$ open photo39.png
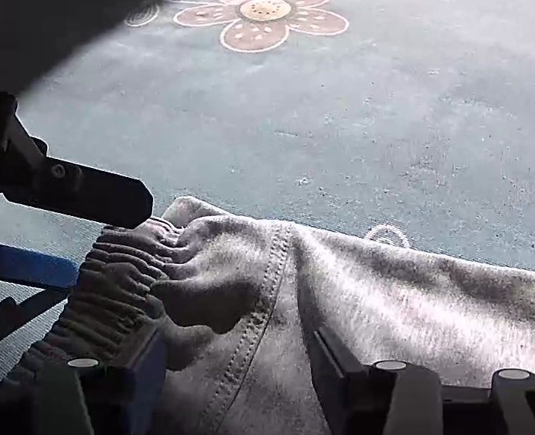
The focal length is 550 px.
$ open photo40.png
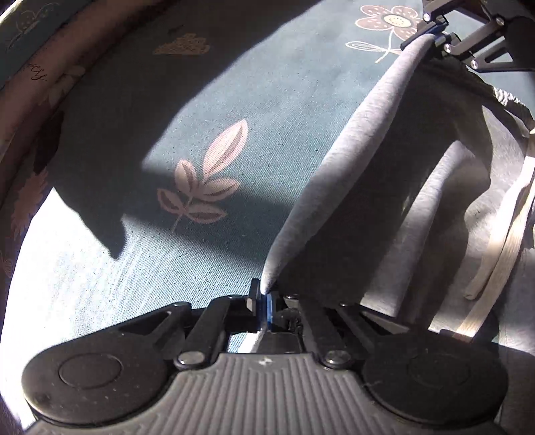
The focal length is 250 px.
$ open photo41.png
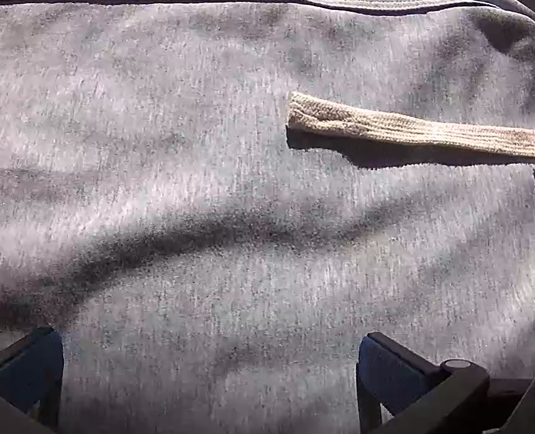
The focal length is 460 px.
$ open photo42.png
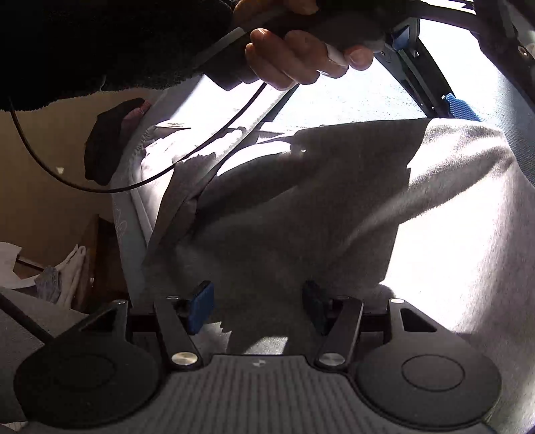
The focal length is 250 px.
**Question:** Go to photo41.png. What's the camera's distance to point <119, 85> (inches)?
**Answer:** 7.1 in.

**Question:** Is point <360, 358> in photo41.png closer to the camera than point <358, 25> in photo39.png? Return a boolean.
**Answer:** True

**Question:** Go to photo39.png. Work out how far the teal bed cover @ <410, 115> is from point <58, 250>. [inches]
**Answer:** 9.8 in.

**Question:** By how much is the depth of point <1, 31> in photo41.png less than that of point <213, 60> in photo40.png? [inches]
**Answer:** 3.2 in.

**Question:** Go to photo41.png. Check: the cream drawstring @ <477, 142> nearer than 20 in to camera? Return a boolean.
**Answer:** True

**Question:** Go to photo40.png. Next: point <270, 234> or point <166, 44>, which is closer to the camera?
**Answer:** Point <270, 234>.

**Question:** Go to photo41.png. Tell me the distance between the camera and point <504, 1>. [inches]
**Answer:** 8.6 in.

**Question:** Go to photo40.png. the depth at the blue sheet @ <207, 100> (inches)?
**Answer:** 9.3 in.

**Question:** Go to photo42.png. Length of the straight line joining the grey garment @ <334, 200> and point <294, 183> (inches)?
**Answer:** 1.7 in.

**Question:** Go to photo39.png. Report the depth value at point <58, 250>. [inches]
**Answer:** 11.9 in.

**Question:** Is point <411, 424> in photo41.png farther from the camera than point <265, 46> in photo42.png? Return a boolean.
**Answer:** False

